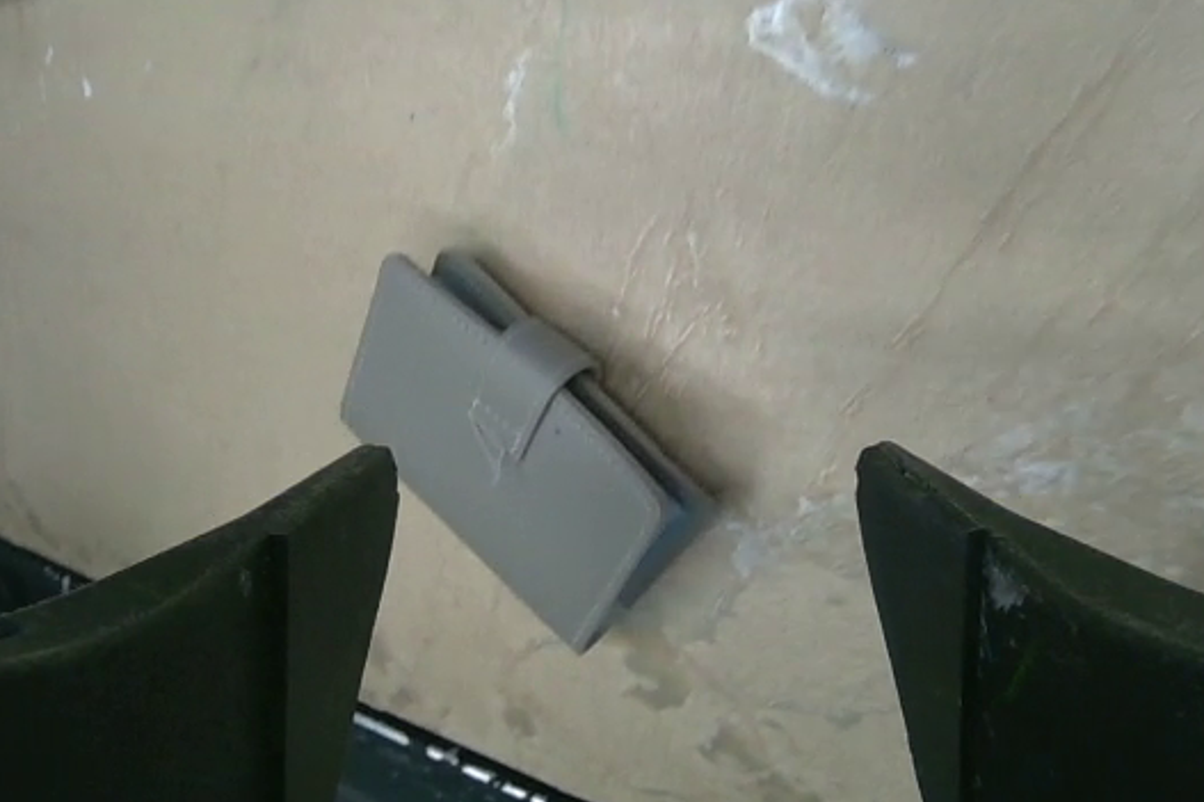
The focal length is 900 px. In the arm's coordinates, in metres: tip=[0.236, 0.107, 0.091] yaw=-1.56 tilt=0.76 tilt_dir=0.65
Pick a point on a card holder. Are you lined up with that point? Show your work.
Card holder: at (492, 410)
Where the gripper would land, going straight down: (794, 340)
Gap right in the picture ≈ -0.072 m
Gap up in the picture ≈ -0.023 m
Picture right, in the arm's axes = (cos(yaw), sin(yaw)) = (cos(-1.56), sin(-1.56)) = (0.011, -1.000)
Picture up, in the arm's axes = (-sin(yaw), cos(yaw)) = (1.000, 0.011)
Move = gap right * picture right + gap up * picture up = -0.072 * (0.011, -1.000) + (-0.023) * (1.000, 0.011) = (-0.024, 0.072) m
Goal = tip + move = (0.236, 0.107) + (-0.024, 0.072) = (0.212, 0.179) m
Length of the move = sqrt((-0.024)^2 + 0.072^2) = 0.076 m
Lined up (within 0.02 m)? 0.076 >= 0.02, so no
